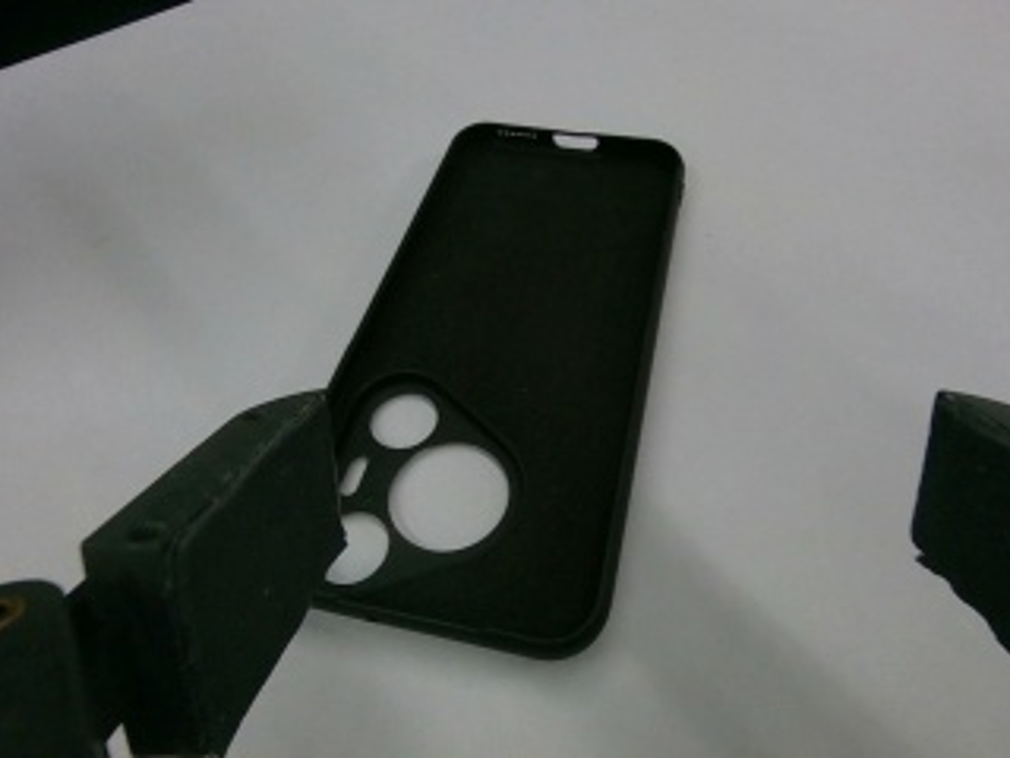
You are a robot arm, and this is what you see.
Prompt: Before the grasp: does the black phone case located at [512, 317] fit within a 4 centimetres grip aperture?
Response: nope

Prompt: Need depth of the black phone case located at [512, 317] from the camera. [centimetres]
Response: 19.6 centimetres

